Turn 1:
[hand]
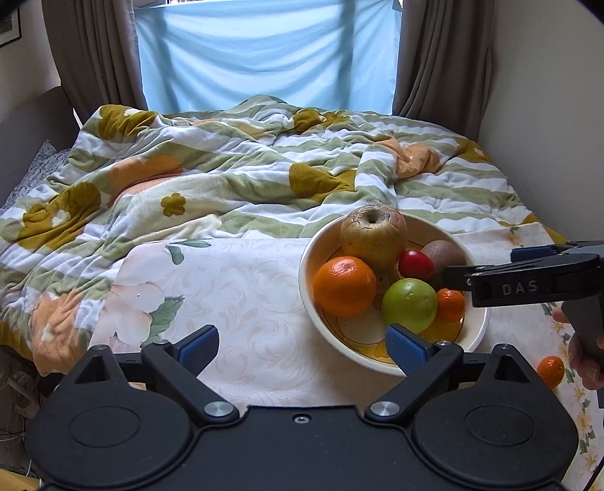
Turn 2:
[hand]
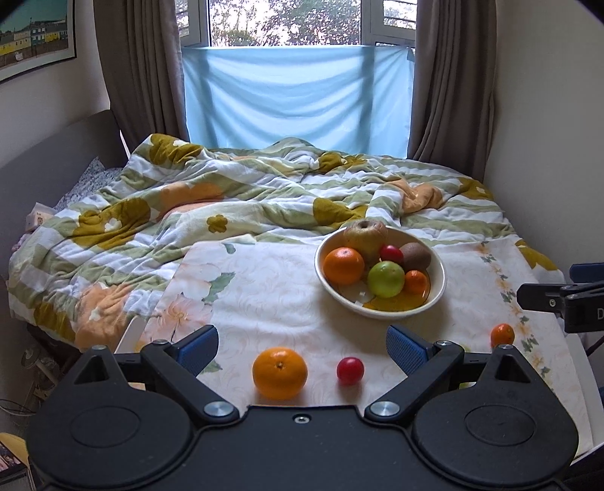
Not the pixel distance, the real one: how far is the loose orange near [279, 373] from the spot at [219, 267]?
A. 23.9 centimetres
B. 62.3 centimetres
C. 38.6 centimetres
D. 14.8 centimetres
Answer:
A. 23.9 centimetres
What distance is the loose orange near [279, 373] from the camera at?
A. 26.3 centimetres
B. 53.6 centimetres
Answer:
A. 26.3 centimetres
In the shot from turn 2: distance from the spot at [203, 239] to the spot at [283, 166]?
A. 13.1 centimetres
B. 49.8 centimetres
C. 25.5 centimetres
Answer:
B. 49.8 centimetres
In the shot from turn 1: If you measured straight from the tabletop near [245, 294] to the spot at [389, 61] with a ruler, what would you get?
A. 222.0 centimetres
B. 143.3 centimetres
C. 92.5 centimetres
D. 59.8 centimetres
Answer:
B. 143.3 centimetres
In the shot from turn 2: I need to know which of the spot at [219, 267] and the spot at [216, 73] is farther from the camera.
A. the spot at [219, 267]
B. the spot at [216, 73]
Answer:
B. the spot at [216, 73]
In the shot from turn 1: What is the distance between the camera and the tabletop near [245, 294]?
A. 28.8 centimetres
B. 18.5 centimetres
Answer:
A. 28.8 centimetres
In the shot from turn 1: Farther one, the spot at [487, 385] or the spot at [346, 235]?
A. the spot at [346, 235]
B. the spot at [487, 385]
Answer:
A. the spot at [346, 235]
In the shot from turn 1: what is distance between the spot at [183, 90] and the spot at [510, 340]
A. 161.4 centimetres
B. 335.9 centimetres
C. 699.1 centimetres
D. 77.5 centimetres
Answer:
A. 161.4 centimetres
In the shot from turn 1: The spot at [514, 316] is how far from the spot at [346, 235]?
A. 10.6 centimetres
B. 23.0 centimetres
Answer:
B. 23.0 centimetres
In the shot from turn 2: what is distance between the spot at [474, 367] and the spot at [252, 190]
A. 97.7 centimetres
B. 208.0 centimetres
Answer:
A. 97.7 centimetres
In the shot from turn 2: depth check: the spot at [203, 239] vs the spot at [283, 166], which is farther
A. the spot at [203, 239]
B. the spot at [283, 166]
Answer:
B. the spot at [283, 166]
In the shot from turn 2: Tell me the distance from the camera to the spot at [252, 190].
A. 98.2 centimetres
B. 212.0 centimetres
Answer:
A. 98.2 centimetres
